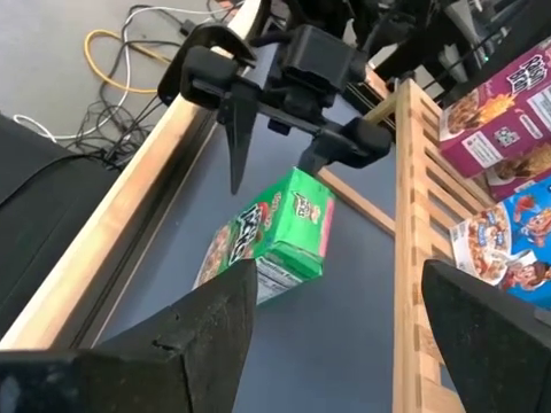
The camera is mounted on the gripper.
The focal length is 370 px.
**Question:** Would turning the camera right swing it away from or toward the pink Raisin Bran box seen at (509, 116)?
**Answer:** Toward.

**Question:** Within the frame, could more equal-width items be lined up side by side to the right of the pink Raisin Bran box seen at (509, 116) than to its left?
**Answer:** No.

